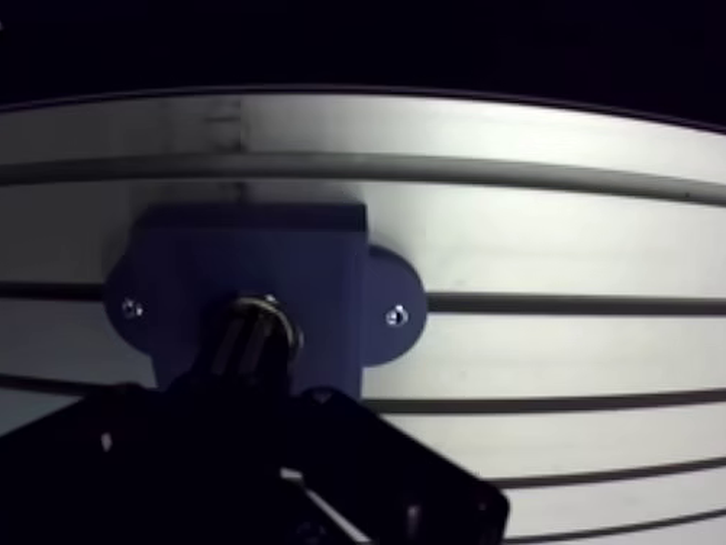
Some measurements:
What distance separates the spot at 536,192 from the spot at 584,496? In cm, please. 17.1 cm.
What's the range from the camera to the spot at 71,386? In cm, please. 22.8 cm.
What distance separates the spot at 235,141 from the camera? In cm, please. 17.5 cm.
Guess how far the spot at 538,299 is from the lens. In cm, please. 20.9 cm.
